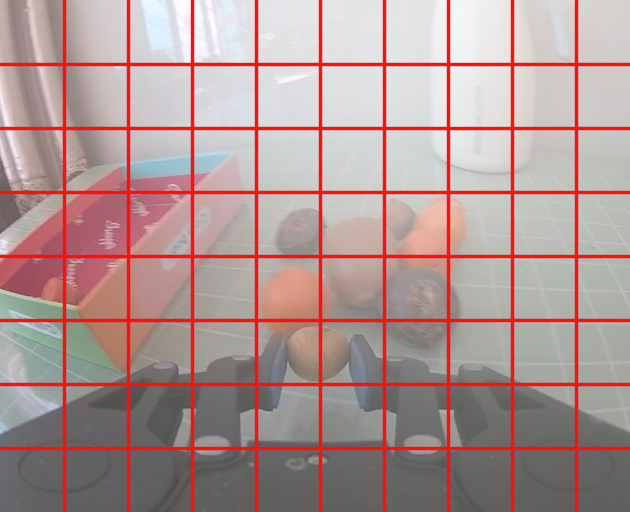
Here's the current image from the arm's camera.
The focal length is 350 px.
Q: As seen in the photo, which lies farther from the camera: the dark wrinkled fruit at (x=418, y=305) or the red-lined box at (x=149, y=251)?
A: Probably the red-lined box.
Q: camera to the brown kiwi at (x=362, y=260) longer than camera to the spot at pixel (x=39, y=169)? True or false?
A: False
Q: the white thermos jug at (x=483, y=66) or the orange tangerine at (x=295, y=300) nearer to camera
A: Looks like the orange tangerine.
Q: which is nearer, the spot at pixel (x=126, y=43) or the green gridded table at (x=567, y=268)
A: Closer: the green gridded table at (x=567, y=268)
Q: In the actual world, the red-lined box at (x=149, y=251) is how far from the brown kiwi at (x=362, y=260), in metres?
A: About 0.142 m apart.
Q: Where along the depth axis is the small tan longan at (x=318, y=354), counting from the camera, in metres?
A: 0.118 m, roughly.
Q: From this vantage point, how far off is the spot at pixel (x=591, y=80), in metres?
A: Somewhere near 0.353 m.
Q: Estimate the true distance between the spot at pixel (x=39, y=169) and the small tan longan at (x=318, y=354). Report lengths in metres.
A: Best guess: 0.817 m.
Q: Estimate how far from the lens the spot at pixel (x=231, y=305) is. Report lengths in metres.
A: 0.247 m, roughly.
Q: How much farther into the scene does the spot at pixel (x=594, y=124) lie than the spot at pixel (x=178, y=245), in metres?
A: Looks like 0.125 m.
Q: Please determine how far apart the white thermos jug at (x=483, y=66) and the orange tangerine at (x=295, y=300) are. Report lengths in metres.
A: Around 0.317 m.
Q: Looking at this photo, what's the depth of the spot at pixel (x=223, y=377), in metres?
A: Its depth is about 0.082 m.
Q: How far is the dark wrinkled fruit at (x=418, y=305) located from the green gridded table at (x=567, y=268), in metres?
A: Around 0.147 m.
